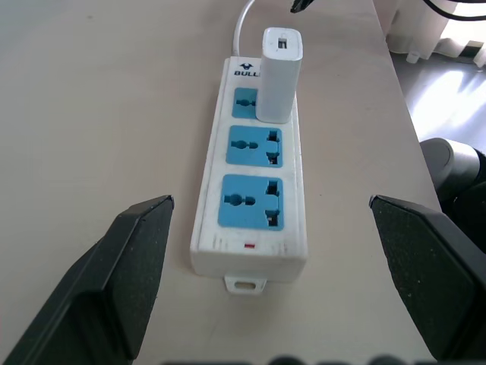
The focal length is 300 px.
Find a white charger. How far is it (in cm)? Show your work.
Pixel: (282, 52)
Edge pixels: (274, 122), (284, 28)
Size in pixels = sqrt((284 - 274)^2 + (122 - 28)^2) = 95 px
True size ≈ 5.6 cm
Distance from the camera = focal length * true size / size in pixels = 300 * 5.6 / 95 = 17.7 cm
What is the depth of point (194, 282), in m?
0.17
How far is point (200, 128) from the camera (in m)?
0.24
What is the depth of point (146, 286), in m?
0.08
